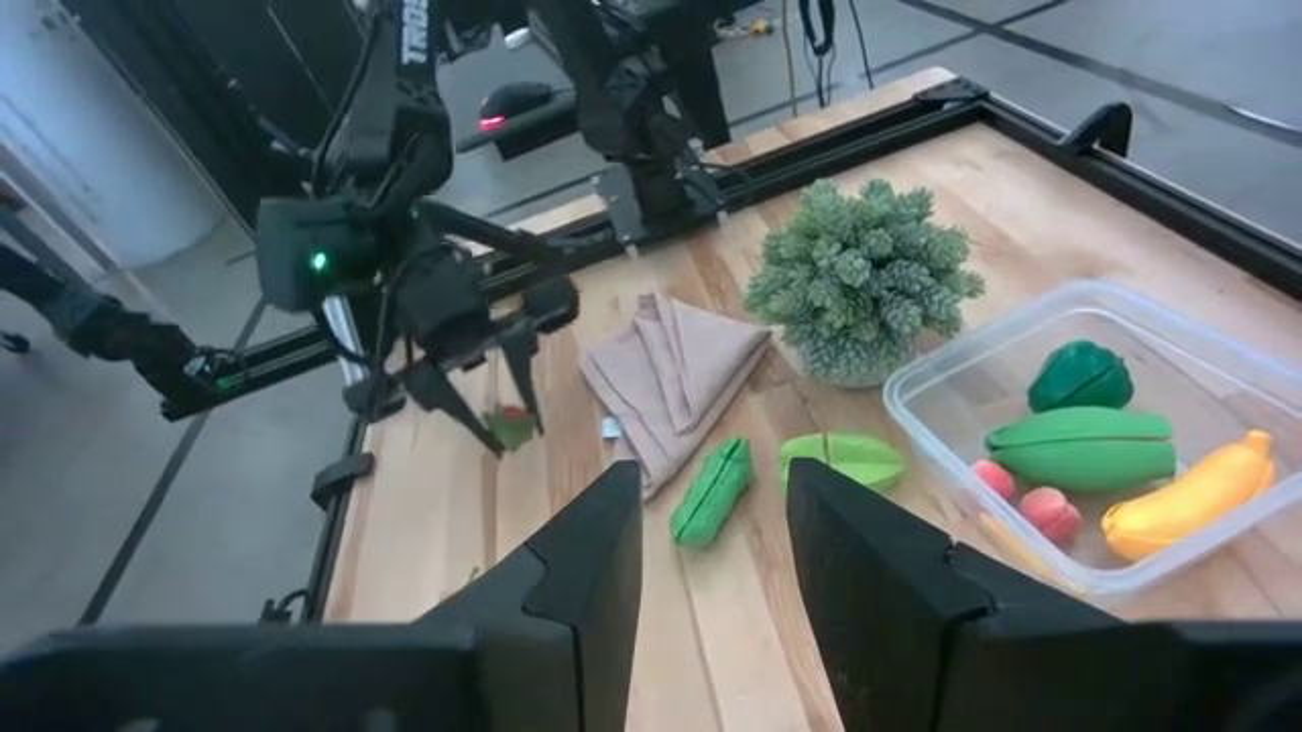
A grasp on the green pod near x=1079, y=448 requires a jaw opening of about 0.05 m.
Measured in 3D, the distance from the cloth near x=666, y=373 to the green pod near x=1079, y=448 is 0.29 m.
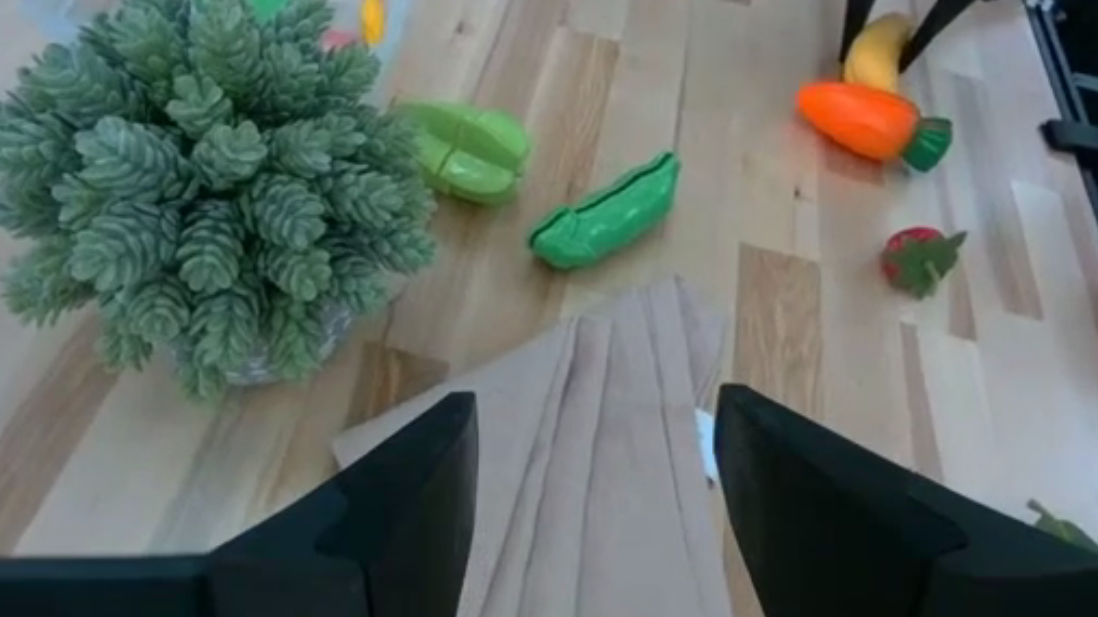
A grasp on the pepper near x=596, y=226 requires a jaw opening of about 0.03 m.
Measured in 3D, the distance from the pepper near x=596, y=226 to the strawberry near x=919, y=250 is 0.17 m.
